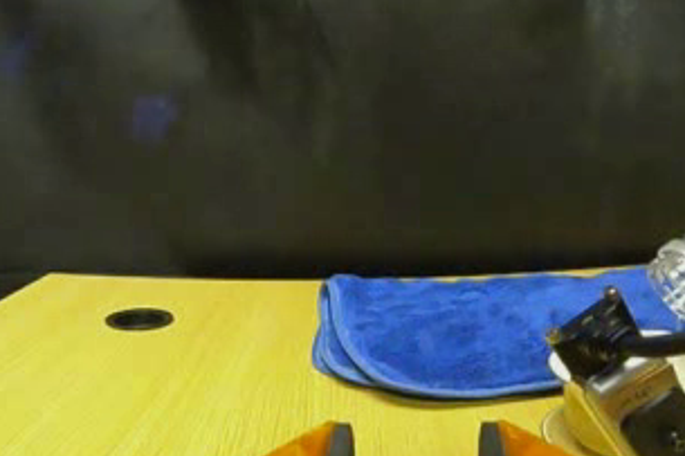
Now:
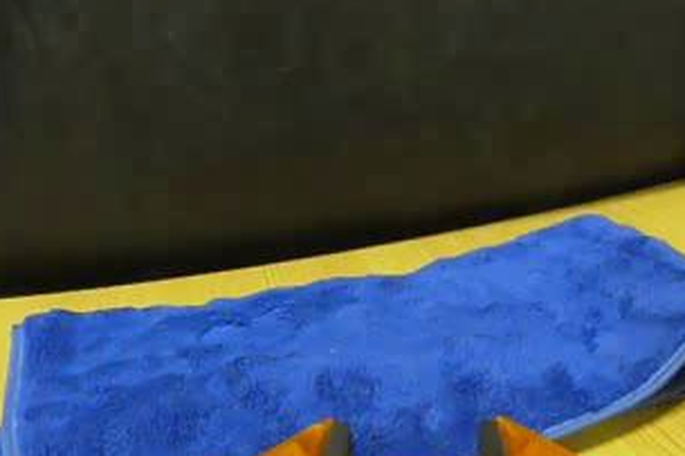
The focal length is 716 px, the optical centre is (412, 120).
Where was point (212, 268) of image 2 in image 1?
[430, 274]
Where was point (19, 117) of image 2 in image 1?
[313, 146]
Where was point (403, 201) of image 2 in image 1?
[577, 239]
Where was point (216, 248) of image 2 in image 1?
[438, 259]
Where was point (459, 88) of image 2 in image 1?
[628, 162]
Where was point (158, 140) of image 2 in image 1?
[413, 175]
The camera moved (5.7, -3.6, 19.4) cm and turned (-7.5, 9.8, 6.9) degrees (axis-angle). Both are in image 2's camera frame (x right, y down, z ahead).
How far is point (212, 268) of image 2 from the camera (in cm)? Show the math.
In image 1: (430, 274)
Lens distortion: too large to triangulate
Depth ~ 47.3 cm
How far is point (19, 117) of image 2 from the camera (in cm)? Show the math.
In image 1: (313, 146)
Lens distortion: too large to triangulate
Depth ~ 41.1 cm
